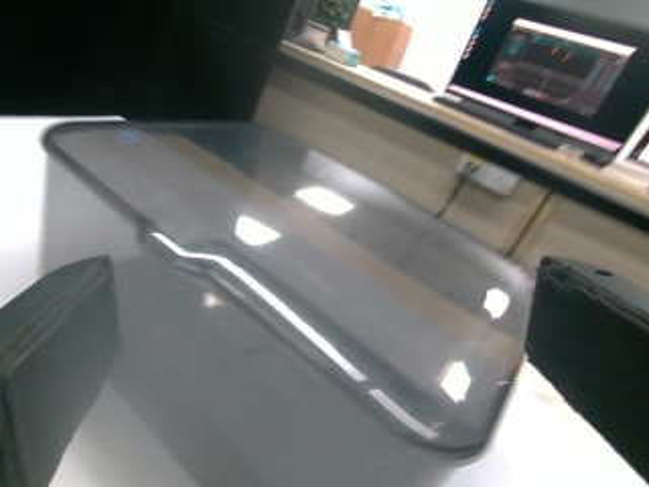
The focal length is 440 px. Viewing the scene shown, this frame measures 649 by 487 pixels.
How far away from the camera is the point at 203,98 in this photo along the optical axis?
4.487 ft

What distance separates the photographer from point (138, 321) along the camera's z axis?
0.612 ft

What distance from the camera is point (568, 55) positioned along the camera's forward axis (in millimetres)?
1501

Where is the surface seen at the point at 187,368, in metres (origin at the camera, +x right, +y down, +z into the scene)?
(-0.056, 0.051, 0.175)

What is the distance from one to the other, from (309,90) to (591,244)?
1007 mm

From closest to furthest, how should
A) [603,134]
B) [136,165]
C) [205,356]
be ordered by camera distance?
[205,356] → [136,165] → [603,134]

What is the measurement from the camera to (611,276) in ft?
0.284

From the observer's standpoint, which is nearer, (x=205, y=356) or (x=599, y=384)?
(x=599, y=384)

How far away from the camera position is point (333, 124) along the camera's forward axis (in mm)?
1562

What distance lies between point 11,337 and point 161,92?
156.8 centimetres

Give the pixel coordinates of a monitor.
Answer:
(554, 70)

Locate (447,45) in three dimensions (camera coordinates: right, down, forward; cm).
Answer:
(94.8, -154.4, 352.4)

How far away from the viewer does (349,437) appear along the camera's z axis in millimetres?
136

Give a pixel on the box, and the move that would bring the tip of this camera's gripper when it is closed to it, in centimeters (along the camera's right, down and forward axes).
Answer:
(260, 295), offset (-2.0, 1.1, 3.5)

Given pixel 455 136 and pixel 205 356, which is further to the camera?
pixel 455 136

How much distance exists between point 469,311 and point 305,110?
4.931ft

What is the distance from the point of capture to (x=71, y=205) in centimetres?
19.9

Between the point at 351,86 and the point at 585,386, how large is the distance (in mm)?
1083

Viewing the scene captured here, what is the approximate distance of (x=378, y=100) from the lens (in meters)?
1.073
